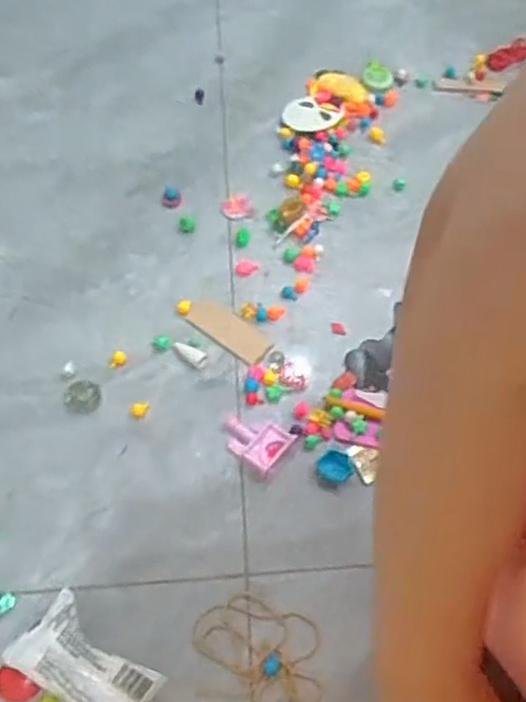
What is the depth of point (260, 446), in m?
0.525
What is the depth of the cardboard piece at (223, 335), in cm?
58.0
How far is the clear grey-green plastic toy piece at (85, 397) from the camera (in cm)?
54.0
